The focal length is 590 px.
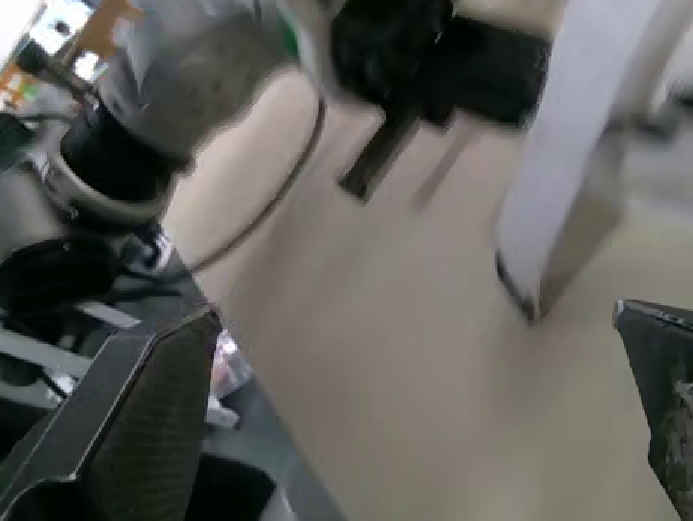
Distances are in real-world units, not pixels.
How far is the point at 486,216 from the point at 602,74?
0.101m

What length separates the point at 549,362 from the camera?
0.182 meters

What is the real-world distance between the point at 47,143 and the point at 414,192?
201 millimetres

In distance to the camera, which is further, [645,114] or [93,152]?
[93,152]

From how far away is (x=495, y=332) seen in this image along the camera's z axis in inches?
8.01

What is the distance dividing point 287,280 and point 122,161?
0.347 feet

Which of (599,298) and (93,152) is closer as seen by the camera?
(599,298)

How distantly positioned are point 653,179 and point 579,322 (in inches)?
2.09

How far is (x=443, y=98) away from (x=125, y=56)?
16.1 centimetres

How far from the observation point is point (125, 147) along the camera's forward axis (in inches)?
12.09

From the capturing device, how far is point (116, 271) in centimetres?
33.8

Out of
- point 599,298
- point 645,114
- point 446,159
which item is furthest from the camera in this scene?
point 446,159

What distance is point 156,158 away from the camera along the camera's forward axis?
1.033ft

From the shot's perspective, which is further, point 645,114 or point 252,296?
point 252,296

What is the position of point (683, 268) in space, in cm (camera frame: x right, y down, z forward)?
(9.7, 0.2, 16.3)

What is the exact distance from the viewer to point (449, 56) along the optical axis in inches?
8.46

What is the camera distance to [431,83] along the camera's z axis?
0.717 feet

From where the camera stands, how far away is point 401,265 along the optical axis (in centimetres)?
26.0

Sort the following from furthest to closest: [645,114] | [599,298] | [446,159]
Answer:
[446,159] → [599,298] → [645,114]

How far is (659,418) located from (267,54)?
0.808ft

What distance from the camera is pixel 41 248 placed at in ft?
1.007

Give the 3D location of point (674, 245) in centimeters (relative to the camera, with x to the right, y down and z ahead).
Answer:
(9.7, -0.4, 16.9)

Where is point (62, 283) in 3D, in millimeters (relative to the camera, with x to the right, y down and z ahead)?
(-152, 12, 319)
